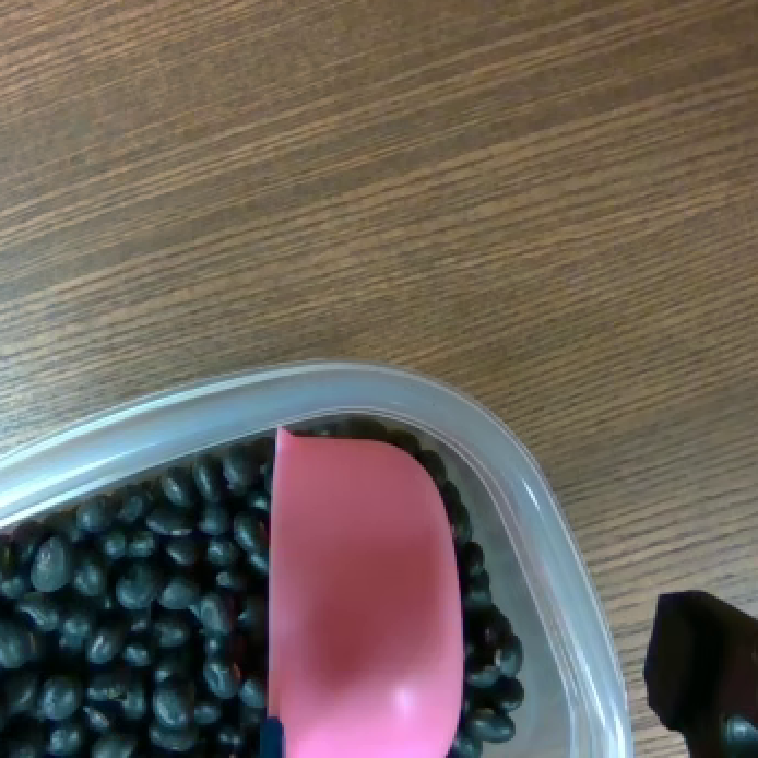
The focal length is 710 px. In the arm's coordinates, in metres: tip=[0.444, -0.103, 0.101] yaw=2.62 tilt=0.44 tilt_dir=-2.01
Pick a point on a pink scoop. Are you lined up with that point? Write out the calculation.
Pink scoop: pixel (365, 586)
Spot straight below the gripper: (334, 553)
Offset right in the image ~ 0.006 m
Offset up in the image ~ -0.006 m
Image right, in the arm's axes = (cos(yaw), sin(yaw)) = (cos(2.62), sin(2.62)) = (-0.867, 0.498)
Image up, in the arm's axes = (-sin(yaw), cos(yaw)) = (-0.498, -0.867)
Move = offset right * image right + offset up * image up = 0.006 * (-0.867, 0.498) + (-0.006) * (-0.498, -0.867) = (-0.002, 0.008) m
Goal = tip + move = (0.444, -0.103) + (-0.002, 0.008) = (0.442, -0.095) m
Length of the move = sqrt((-0.002)**2 + 0.008**2) = 0.008 m
Lined up (within 0.02 m)? 0.008 < 0.02, so yes
